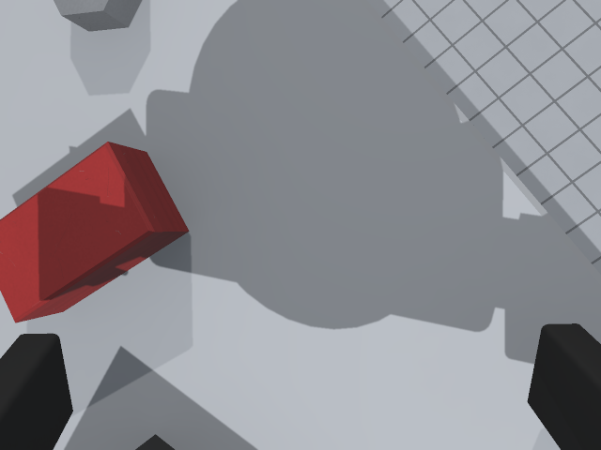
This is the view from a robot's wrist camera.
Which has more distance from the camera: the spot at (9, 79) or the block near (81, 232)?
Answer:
The spot at (9, 79).
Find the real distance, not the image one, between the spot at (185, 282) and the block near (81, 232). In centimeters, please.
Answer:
3.5 cm.
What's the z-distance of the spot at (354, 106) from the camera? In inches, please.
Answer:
5.7 in.
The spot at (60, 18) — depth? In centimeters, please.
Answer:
16.9 cm.
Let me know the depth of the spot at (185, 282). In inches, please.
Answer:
6.2 in.
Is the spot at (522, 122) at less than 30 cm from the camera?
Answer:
Nope.
